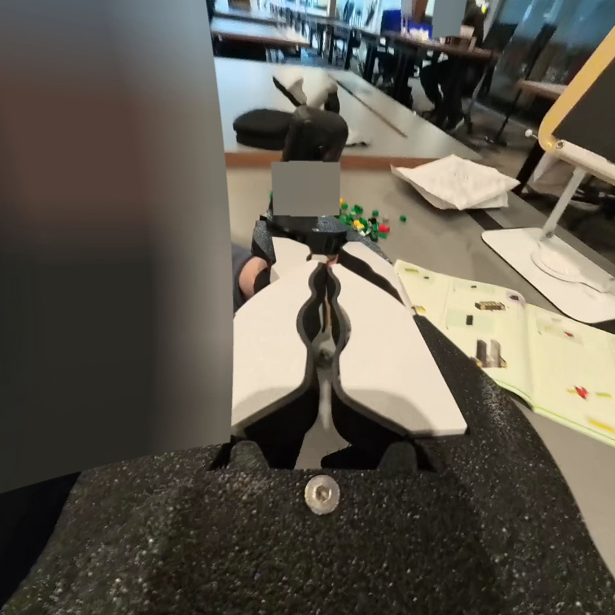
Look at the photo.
> From where the camera stands, is the spot at (481, 251) or the spot at (361, 43) closer?
[A] the spot at (481, 251)
[B] the spot at (361, 43)
[A]
> Identify the one closer to the camera: the spot at (460, 315) or the spot at (533, 240).
[A] the spot at (533, 240)
[B] the spot at (460, 315)
[B]
> The spot at (475, 286) is less than 60 centimeters from camera, true?
[A] No
[B] Yes
[B]
> Camera-to-spot at (586, 161) range?
[A] 26.4 centimeters
[B] 37.6 centimeters
[B]
